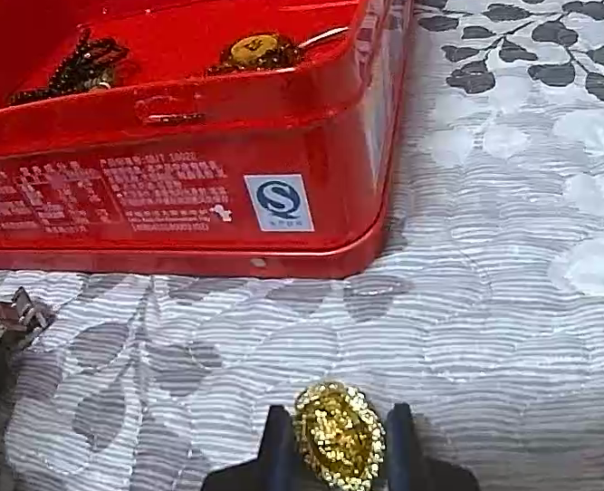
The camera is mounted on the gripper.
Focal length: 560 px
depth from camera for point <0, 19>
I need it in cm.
Around 29.1 cm.
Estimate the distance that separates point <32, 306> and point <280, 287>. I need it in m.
Around 0.083 m.
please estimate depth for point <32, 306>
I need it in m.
Around 0.167 m.
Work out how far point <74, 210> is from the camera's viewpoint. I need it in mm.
Around 158 mm.
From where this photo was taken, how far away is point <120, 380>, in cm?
Around 14.8 cm.
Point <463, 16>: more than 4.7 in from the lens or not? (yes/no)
Yes.
